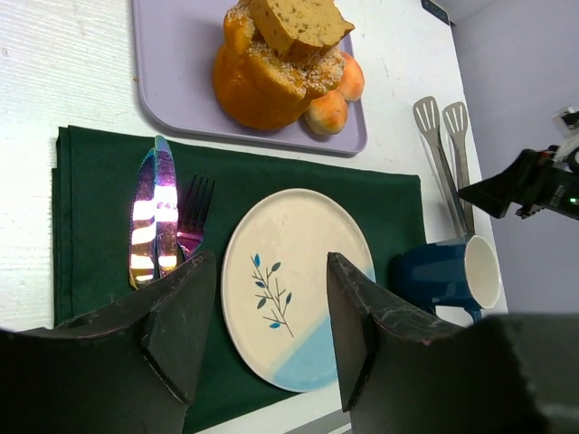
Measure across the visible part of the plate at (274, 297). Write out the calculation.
Physical size ~ 20.3 cm
Edges: (258, 375), (324, 197)
Size in the image = sqrt((324 - 258)**2 + (375 - 197)**2) = 190 px
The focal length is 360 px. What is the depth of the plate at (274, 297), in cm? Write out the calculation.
Depth = focal length * physical size / size in the image = 360 * 20.3 / 190 = 38.5 cm
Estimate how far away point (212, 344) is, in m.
0.31
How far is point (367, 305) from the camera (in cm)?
8.8
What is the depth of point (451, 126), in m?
0.69
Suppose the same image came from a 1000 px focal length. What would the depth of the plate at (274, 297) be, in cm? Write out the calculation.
Depth = focal length * physical size / size in the image = 1000 * 20.3 / 190 = 106.8 cm
